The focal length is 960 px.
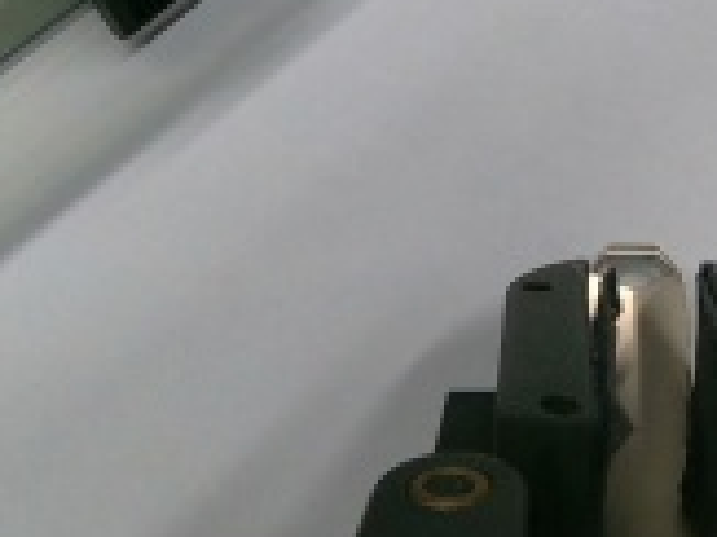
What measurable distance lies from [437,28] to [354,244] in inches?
1.32

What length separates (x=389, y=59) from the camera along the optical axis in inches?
5.18

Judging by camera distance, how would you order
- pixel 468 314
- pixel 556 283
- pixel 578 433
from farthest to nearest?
pixel 468 314 → pixel 556 283 → pixel 578 433

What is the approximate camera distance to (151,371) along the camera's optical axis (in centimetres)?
11.7

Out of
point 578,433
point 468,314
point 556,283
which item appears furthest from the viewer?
point 468,314

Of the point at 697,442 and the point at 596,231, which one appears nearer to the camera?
the point at 697,442

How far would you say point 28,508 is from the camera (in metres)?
0.11

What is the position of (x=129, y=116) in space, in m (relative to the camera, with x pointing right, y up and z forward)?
(-0.028, 0.019, 0.132)

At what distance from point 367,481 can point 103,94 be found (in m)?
0.06

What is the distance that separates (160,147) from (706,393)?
0.251ft

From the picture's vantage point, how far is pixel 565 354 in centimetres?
8.1

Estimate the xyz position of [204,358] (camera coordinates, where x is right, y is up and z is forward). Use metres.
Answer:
(-0.017, -0.011, 0.117)

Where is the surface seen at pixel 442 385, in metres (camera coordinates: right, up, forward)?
(0.010, -0.014, 0.112)

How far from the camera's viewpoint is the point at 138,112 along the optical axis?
132 mm

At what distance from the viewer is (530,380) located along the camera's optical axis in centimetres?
7.7

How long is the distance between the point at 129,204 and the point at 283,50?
2.8 centimetres

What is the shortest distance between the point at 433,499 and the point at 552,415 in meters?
0.01

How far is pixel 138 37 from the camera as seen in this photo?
0.14 meters

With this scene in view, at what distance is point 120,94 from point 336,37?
28 mm

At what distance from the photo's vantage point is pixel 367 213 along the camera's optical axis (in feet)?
0.40

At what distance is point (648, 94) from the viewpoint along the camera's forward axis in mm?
125

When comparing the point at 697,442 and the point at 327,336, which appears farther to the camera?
the point at 327,336

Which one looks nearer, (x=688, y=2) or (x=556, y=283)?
(x=556, y=283)
